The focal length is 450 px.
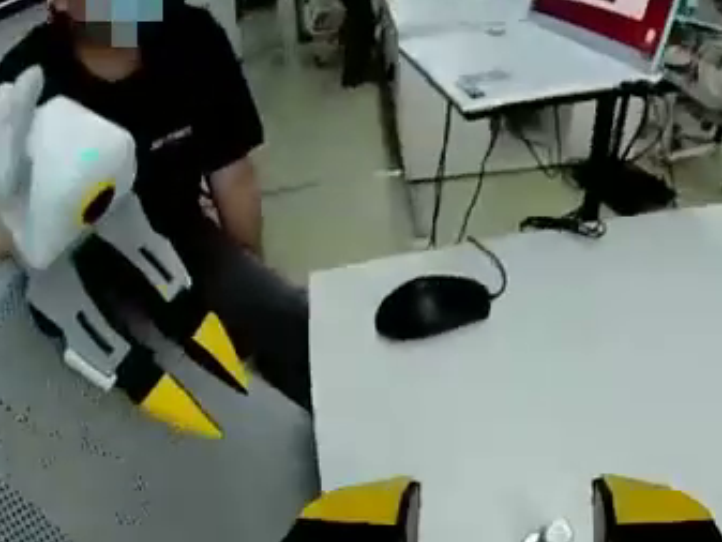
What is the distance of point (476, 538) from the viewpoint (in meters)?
0.27

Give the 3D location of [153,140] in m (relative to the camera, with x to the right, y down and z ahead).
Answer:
(-0.357, -0.209, 0.675)

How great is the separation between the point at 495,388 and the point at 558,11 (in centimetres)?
57.3

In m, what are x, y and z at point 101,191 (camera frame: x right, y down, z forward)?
(-0.126, -0.036, 0.187)

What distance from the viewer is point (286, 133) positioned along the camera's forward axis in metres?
3.04

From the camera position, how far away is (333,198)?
223.2cm

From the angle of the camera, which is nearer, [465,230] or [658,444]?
[658,444]

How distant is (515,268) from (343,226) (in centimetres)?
157.8

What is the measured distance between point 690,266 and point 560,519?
13.49 inches

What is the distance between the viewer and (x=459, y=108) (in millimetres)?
437

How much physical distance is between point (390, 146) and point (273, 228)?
36.14 inches

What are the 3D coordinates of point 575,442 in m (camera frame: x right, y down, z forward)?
(0.160, 0.136, 0.305)

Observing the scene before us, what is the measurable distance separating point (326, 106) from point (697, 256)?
10.671ft

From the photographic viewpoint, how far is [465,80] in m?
0.49

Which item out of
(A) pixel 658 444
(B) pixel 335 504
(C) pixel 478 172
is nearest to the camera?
(B) pixel 335 504

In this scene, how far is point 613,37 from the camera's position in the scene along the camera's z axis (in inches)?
17.99

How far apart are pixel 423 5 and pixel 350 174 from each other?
41.09 inches

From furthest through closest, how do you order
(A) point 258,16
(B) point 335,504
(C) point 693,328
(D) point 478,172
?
(A) point 258,16 → (D) point 478,172 → (C) point 693,328 → (B) point 335,504

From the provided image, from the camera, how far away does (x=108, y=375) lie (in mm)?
207

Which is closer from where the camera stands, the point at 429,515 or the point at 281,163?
the point at 429,515

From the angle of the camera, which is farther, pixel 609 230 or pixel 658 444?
pixel 609 230

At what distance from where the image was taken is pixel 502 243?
0.51m

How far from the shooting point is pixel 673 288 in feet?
1.31
